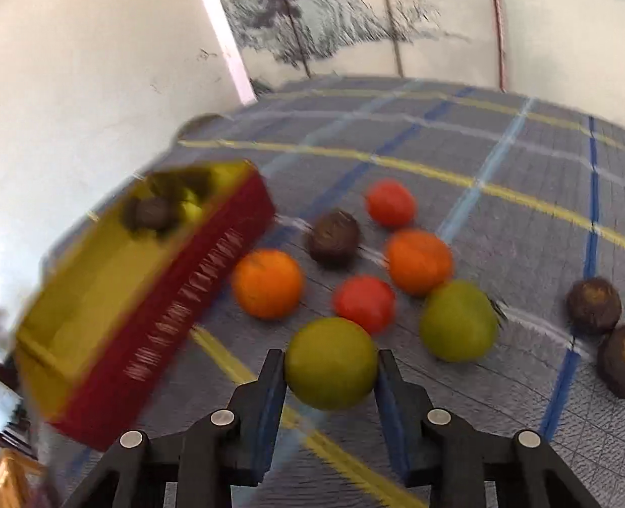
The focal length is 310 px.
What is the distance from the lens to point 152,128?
1.442 m

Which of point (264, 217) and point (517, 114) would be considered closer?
point (264, 217)

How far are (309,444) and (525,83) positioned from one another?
87.7 cm

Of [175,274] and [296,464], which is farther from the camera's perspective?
[175,274]

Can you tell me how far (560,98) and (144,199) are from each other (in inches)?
34.95

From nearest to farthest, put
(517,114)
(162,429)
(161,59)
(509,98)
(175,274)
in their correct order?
(162,429), (175,274), (517,114), (509,98), (161,59)

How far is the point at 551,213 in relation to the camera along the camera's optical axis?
0.181 meters

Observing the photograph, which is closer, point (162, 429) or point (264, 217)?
point (162, 429)

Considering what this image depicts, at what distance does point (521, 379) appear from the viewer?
11.3 centimetres

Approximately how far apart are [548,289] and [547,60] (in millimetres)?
736

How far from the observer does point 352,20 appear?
3.161 ft

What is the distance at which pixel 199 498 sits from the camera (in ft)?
0.152

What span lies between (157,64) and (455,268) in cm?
179.3

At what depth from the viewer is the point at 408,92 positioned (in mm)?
436

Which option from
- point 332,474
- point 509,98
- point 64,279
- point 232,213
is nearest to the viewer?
point 332,474

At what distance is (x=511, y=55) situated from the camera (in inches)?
21.41

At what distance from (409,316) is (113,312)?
24.1 cm

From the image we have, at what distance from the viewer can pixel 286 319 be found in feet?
0.587

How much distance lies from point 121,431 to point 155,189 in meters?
0.262

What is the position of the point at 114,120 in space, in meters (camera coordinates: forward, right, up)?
(1.276, -1.037, 0.715)

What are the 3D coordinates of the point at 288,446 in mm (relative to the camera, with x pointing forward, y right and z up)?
(123, -12, -88)

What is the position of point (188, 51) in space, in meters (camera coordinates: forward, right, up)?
(1.380, -0.704, 1.154)

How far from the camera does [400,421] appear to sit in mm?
74
